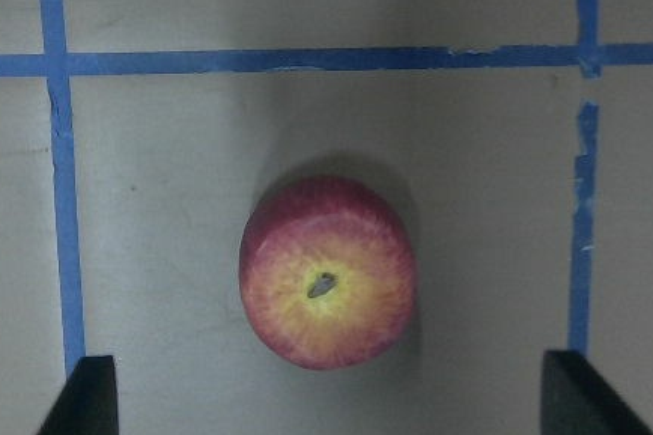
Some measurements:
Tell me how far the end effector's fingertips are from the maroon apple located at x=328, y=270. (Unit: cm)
~9.2 cm
